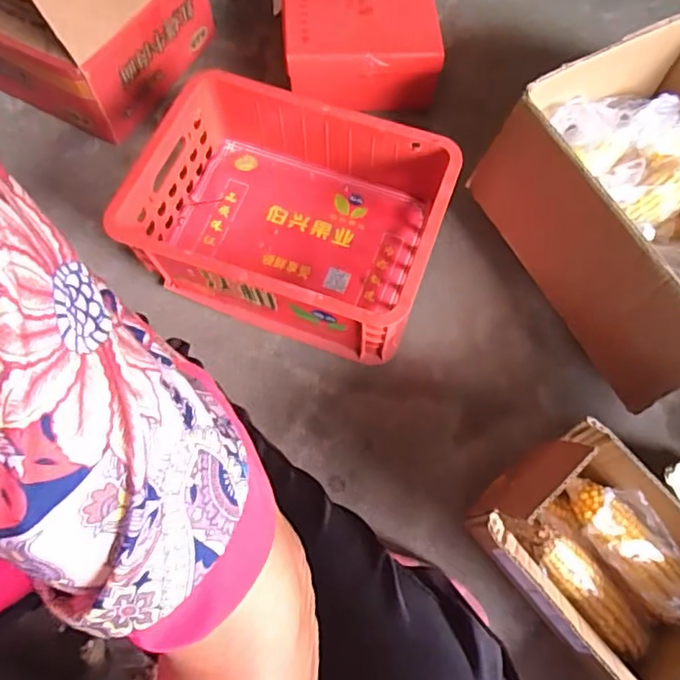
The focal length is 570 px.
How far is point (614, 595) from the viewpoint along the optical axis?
53.4 cm

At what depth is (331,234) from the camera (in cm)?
78.8

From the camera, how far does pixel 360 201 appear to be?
2.620ft

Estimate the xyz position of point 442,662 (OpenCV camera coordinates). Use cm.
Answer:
(4.5, 13.9, 25.0)

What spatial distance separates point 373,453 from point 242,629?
0.497 metres

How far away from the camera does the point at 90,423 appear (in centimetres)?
16.1

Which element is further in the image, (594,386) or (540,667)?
(594,386)

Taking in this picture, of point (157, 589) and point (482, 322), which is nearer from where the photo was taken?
point (157, 589)

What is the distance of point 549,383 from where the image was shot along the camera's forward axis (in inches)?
29.12

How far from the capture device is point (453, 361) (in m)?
0.753

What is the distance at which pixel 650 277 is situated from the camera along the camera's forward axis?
0.590 m

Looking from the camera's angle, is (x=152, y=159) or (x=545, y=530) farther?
(x=152, y=159)

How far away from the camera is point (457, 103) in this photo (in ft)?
3.142

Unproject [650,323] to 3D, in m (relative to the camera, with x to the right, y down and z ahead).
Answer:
(0.341, -0.019, 0.608)

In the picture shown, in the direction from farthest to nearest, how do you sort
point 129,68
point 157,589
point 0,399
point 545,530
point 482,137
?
point 482,137 > point 129,68 > point 545,530 > point 157,589 > point 0,399

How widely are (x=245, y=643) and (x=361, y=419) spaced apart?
1.670 ft

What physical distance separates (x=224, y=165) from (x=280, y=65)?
0.900 ft

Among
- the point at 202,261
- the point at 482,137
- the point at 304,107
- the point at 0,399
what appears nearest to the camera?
the point at 0,399

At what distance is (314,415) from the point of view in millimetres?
722

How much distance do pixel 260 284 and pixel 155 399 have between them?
458mm

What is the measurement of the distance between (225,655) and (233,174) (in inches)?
27.64

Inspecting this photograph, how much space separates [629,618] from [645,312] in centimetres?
30.8

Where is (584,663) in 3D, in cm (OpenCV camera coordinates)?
(26.7, 35.1, 61.8)
